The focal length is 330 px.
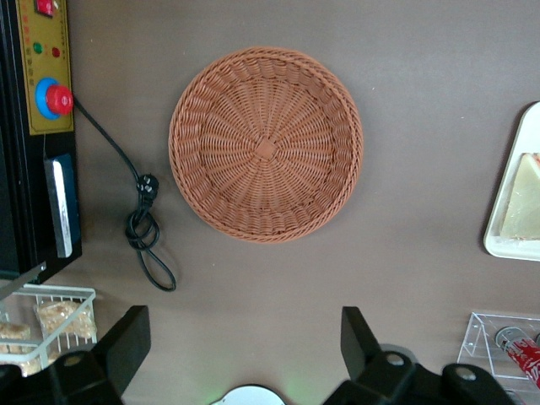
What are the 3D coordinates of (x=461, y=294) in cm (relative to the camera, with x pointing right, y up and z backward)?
(35.4, -16.3, -60.8)

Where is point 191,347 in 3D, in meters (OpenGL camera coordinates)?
(-0.165, -0.288, -0.670)

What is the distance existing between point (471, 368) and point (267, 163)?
0.464 meters

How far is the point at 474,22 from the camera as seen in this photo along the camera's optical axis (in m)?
0.480

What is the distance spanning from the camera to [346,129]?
490 millimetres

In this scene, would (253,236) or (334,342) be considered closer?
(253,236)

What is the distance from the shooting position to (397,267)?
0.599 metres

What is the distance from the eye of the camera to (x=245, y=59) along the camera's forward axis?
462mm

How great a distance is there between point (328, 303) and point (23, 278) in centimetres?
50.1

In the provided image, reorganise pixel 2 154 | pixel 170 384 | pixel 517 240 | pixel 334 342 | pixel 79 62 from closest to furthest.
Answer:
pixel 2 154 → pixel 79 62 → pixel 517 240 → pixel 334 342 → pixel 170 384

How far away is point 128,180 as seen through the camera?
57.3cm

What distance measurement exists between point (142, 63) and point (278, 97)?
0.224 m

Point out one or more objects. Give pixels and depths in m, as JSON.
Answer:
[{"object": "tray", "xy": [505, 240], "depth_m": 0.568}, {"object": "sandwich", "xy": [523, 198], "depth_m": 0.542}]

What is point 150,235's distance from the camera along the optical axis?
23.58 inches

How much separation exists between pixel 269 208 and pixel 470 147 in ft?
1.132

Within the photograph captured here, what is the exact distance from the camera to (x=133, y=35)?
505 millimetres

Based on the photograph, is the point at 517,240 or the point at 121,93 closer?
the point at 121,93

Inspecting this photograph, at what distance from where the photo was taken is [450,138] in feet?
1.736
